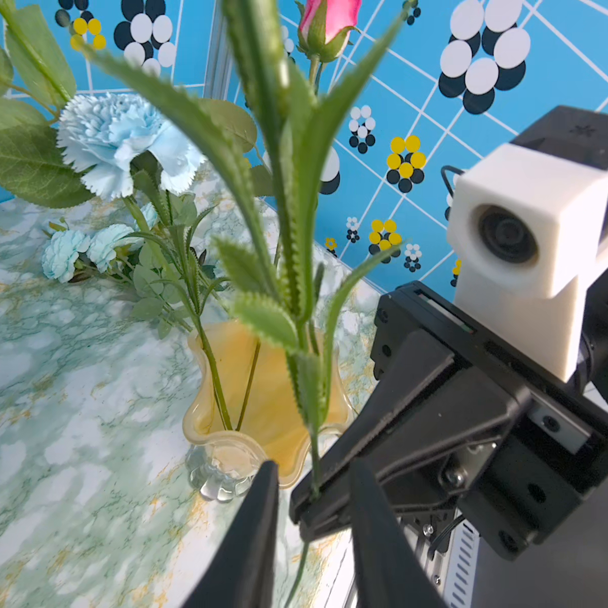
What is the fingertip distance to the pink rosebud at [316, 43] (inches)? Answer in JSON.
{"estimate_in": 11.9}

